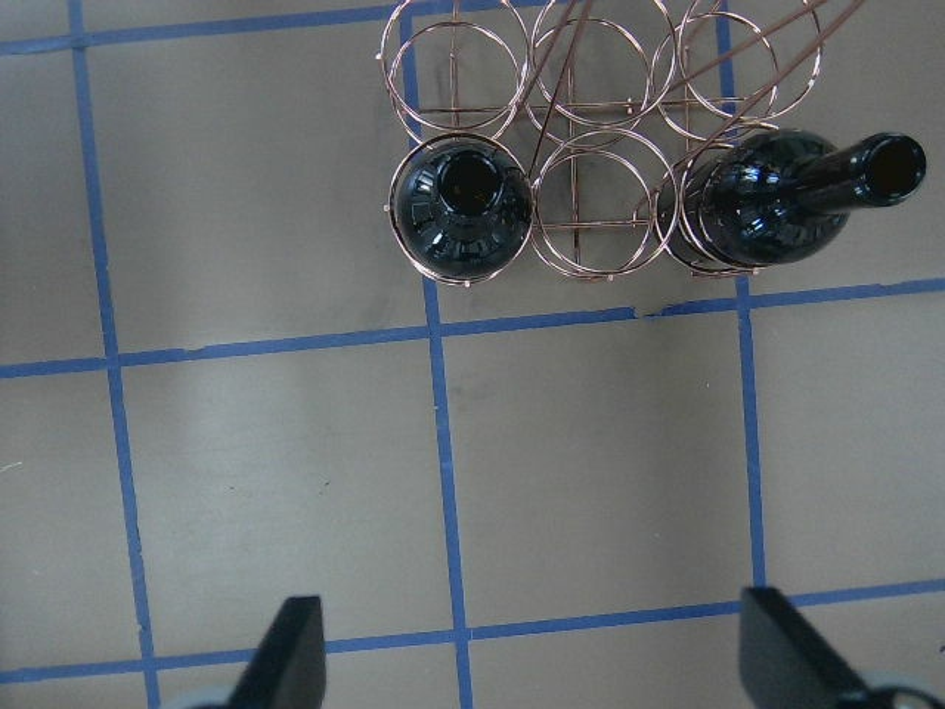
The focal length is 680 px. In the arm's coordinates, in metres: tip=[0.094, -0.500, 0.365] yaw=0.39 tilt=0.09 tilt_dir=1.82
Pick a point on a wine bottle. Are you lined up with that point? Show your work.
Wine bottle: pixel (772, 200)
Where the gripper would land: (488, 425)
Offset right in the image ≈ 0.142 m
Offset up in the image ≈ 0.133 m
Image right, in the arm's axes = (cos(yaw), sin(yaw)) = (cos(0.39), sin(0.39)) = (0.925, 0.380)
Image up, in the arm's axes = (-sin(yaw), cos(yaw)) = (-0.380, 0.925)
Move = offset right * image right + offset up * image up = 0.142 * (0.925, 0.380) + 0.133 * (-0.380, 0.925) = (0.081, 0.177) m
New position = tip + move = (0.094, -0.500) + (0.081, 0.177) = (0.175, -0.323) m
Distance to move = sqrt(0.081^2 + 0.177^2) = 0.195 m
Lined up (within 0.02 m)? 0.195 >= 0.02, so no
